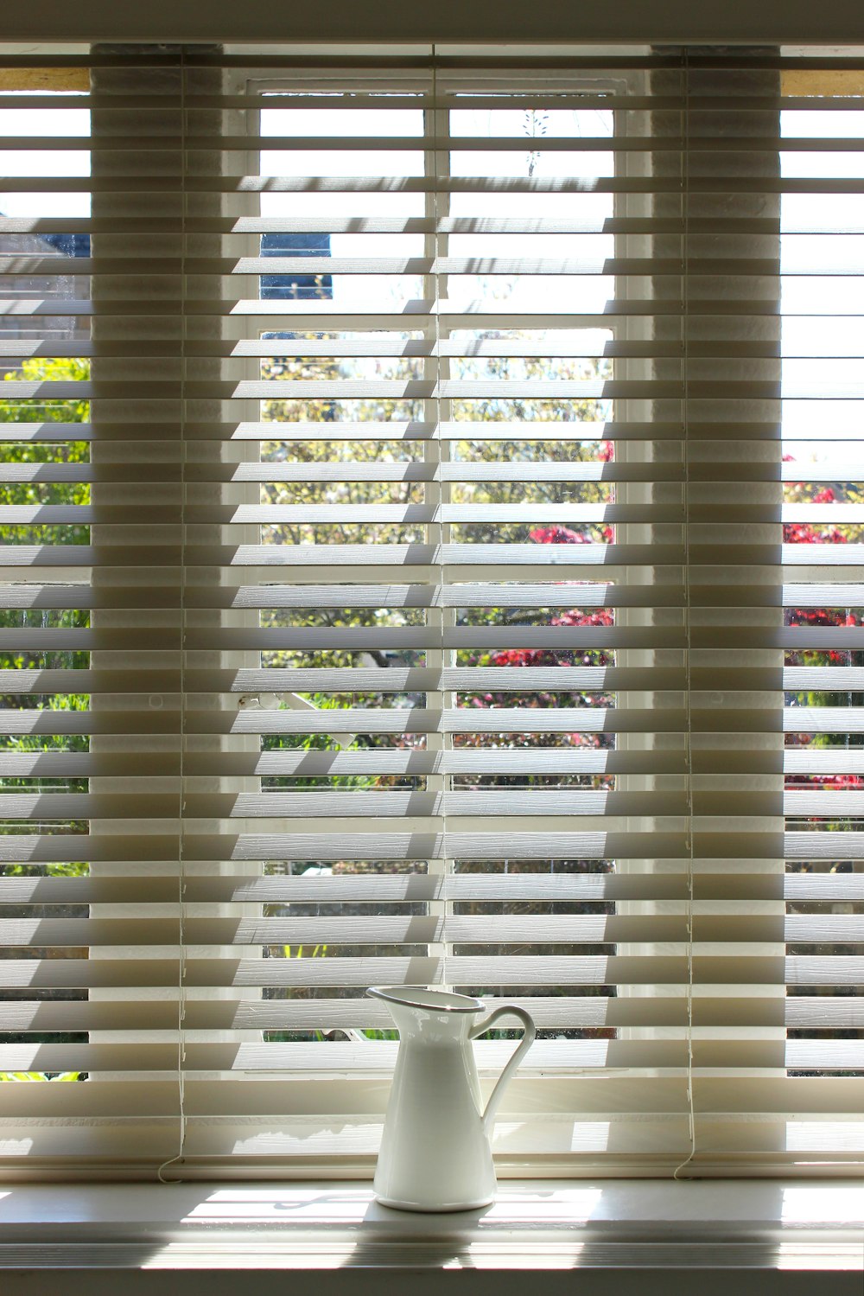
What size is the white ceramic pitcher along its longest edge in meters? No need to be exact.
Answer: 0.2
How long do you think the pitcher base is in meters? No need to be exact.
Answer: 0.1
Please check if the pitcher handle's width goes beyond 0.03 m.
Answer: yes
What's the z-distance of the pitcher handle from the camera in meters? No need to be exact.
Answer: 1.6
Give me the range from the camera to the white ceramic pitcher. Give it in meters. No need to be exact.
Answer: 1.5
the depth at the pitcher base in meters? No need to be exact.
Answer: 1.5
